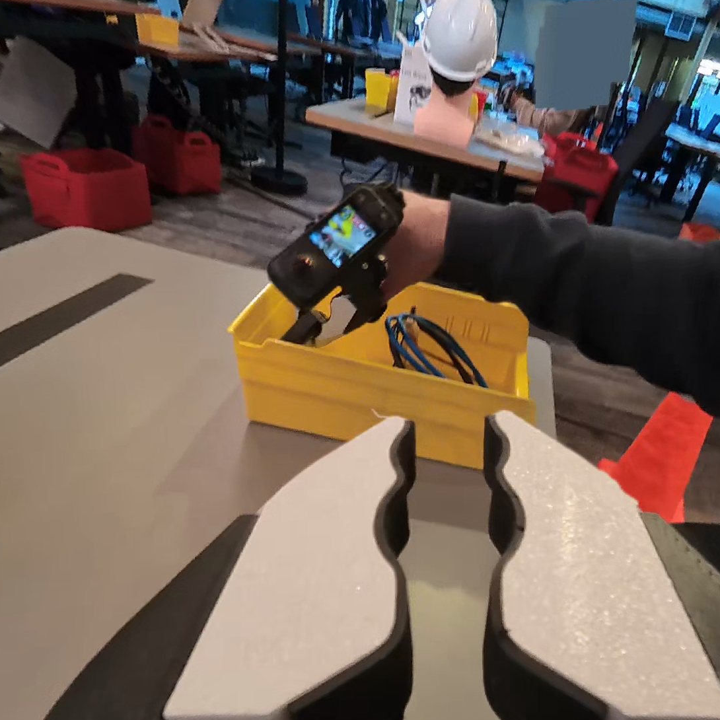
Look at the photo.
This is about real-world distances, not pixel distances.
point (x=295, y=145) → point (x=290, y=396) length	5315 mm
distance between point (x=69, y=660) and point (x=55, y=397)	295 mm
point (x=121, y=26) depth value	2844 mm
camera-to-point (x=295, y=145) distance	5472 mm
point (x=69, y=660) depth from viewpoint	329 mm
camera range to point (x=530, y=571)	74 mm
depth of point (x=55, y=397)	565 mm
